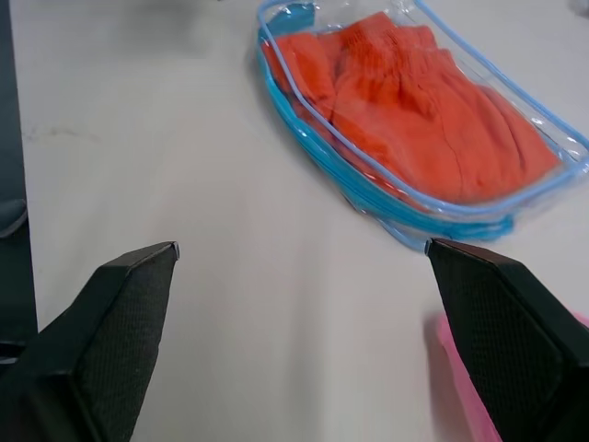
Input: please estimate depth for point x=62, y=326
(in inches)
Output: ~2.3 inches
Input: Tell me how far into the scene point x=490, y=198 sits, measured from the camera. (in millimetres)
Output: ~249 millimetres
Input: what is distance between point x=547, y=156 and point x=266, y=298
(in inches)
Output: ~9.9 inches
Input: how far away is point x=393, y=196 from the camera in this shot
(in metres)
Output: ~0.223 metres
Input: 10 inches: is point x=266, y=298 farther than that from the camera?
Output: No
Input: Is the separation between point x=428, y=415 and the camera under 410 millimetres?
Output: Yes
